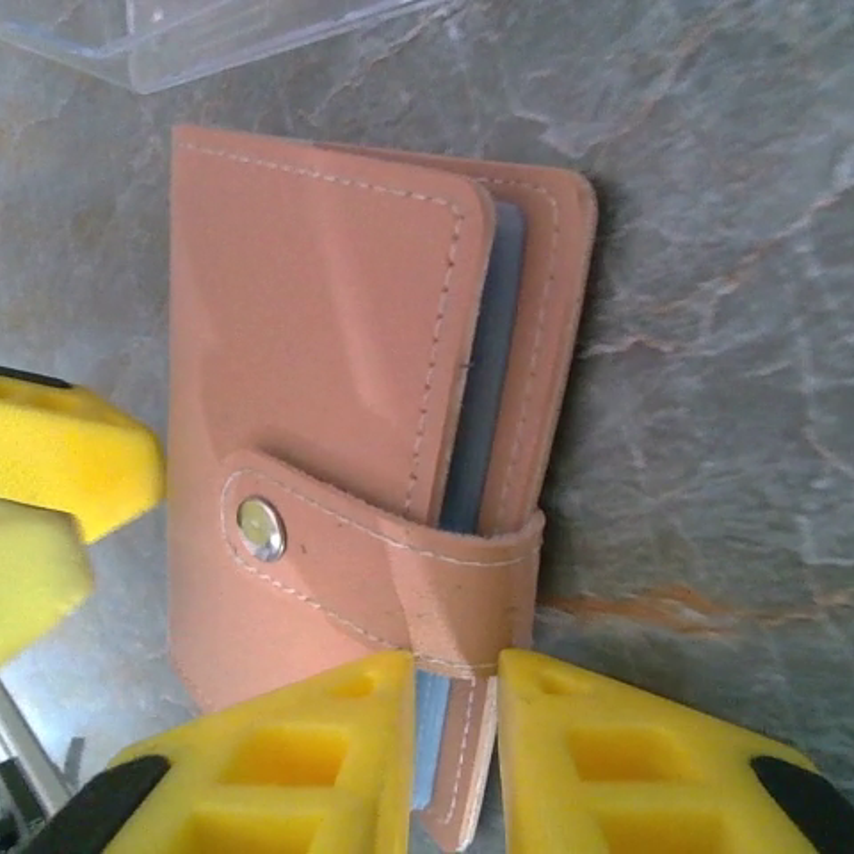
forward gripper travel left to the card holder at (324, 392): 1.8cm
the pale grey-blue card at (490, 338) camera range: 8.2cm
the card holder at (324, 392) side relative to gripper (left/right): left
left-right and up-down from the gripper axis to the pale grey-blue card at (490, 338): right 0.4cm, up 4.5cm
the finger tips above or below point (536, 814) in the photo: above
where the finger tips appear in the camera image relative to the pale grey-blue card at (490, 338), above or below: below
